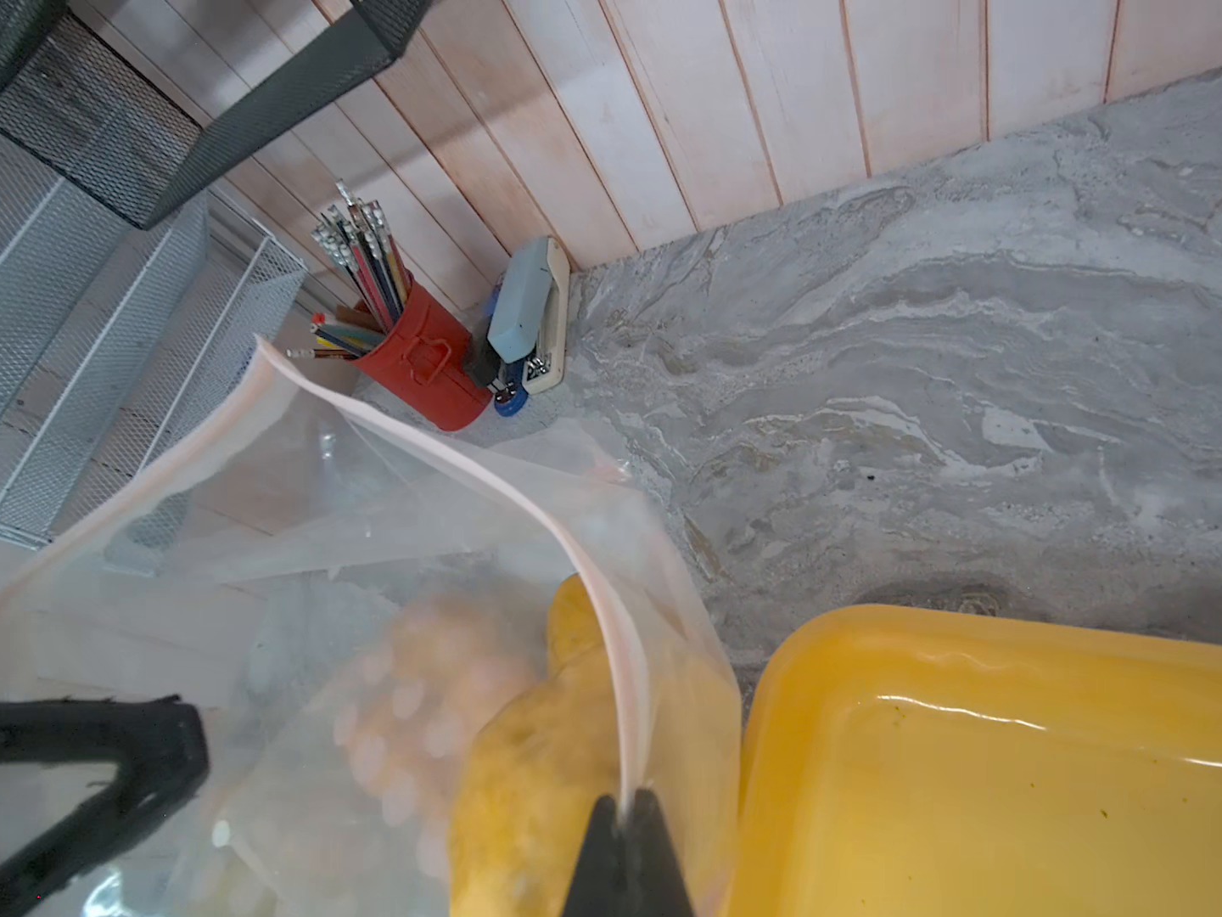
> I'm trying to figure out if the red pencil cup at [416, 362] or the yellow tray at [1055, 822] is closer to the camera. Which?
yellow tray
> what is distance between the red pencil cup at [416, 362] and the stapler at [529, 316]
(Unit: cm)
10.8
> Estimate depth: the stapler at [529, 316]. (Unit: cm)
50.7
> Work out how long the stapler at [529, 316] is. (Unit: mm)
136
